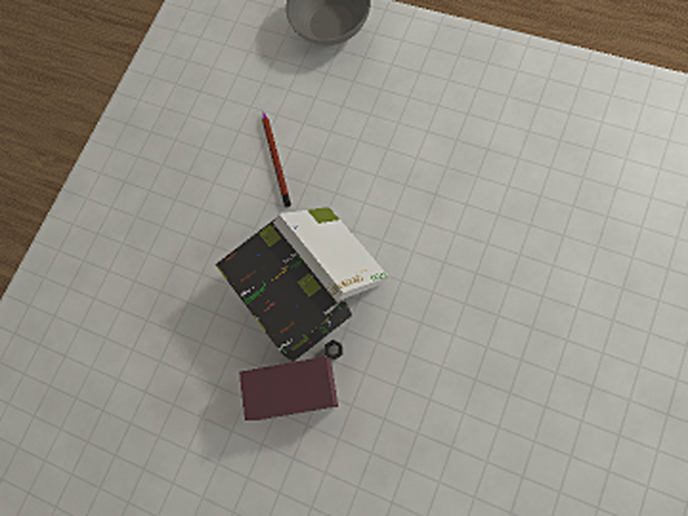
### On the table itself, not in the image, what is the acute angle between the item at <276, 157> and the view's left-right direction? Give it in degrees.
approximately 75°

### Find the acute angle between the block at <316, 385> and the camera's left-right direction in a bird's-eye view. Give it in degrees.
approximately 9°

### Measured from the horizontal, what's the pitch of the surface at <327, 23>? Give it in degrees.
approximately 0°

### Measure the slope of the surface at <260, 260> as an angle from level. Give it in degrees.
approximately 0°

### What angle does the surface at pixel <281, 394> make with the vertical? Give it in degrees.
approximately 90°

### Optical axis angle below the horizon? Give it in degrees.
approximately 70°

